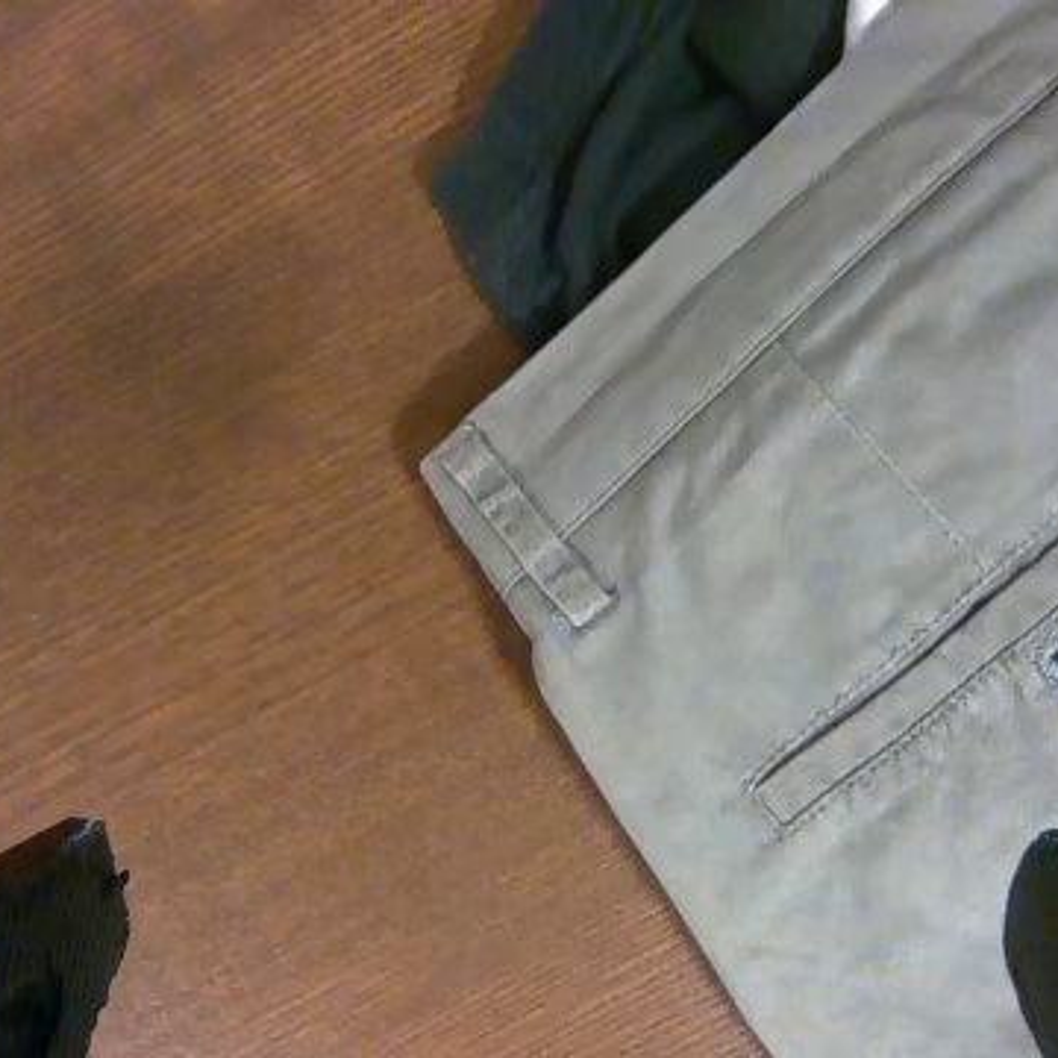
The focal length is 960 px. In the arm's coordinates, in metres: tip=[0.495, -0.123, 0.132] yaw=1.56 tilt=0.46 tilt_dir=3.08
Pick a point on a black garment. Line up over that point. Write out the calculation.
Black garment: at (648, 83)
Where the gripper would land: (552, 695)
Offset right in the picture ~ 0.021 m
Offset up in the picture ~ 0.142 m
Picture right, in the arm's axes = (cos(yaw), sin(yaw)) = (cos(1.56), sin(1.56)) = (0.011, 1.000)
Picture up, in the arm's axes = (-sin(yaw), cos(yaw)) = (-1.000, 0.011)
Move = offset right * picture right + offset up * picture up = 0.021 * (0.011, 1.000) + 0.142 * (-1.000, 0.011) = (-0.142, 0.023) m
New position = tip + move = (0.495, -0.123) + (-0.142, 0.023) = (0.353, -0.100) m
Distance to move = sqrt((-0.142)**2 + 0.023**2) = 0.144 m
Lined up before moving (within 0.02 m)? 0.144 >= 0.02, so no
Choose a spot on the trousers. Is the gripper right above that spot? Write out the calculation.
Trousers: at (980, 501)
Where the gripper would land: (552, 695)
Offset right in the picture ~ 0.091 m
Offset up in the picture ~ 0.043 m
Picture right, in the arm's axes = (cos(yaw), sin(yaw)) = (cos(1.56), sin(1.56)) = (0.011, 1.000)
Picture up, in the arm's axes = (-sin(yaw), cos(yaw)) = (-1.000, 0.011)
Move = offset right * picture right + offset up * picture up = 0.091 * (0.011, 1.000) + 0.043 * (-1.000, 0.011) = (-0.042, 0.091) m
New position = tip + move = (0.495, -0.123) + (-0.042, 0.091) = (0.453, -0.032) m
Distance to move = sqrt((-0.042)**2 + 0.091**2) = 0.100 m
Lined up (within 0.02 m)? 0.100 >= 0.02, so no
